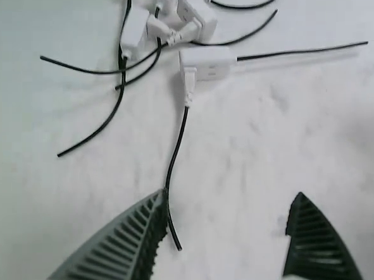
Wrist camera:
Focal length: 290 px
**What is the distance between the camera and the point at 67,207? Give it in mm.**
233 mm

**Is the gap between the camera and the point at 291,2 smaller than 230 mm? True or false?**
False

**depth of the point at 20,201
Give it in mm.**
236 mm

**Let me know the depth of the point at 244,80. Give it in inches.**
10.7 in

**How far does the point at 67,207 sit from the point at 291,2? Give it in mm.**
295 mm

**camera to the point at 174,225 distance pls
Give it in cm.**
22.2 cm

